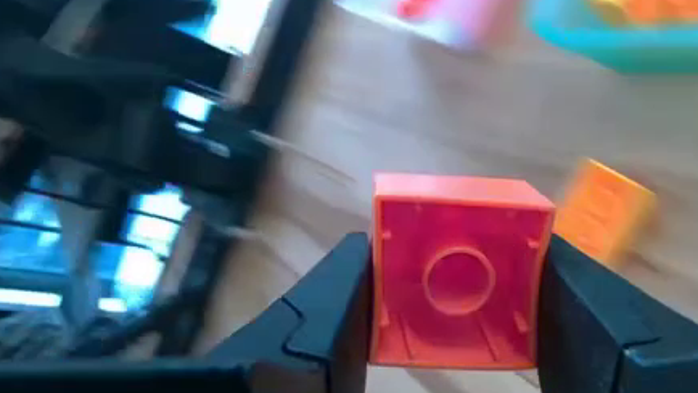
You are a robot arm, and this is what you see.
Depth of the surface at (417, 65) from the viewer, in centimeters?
42.9 cm
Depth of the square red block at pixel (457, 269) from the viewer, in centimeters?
9.2 cm
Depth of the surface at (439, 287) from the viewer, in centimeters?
9.3 cm
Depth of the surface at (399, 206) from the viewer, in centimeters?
9.0 cm
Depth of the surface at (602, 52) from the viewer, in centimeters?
24.4 cm
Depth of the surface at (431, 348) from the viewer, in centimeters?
9.5 cm
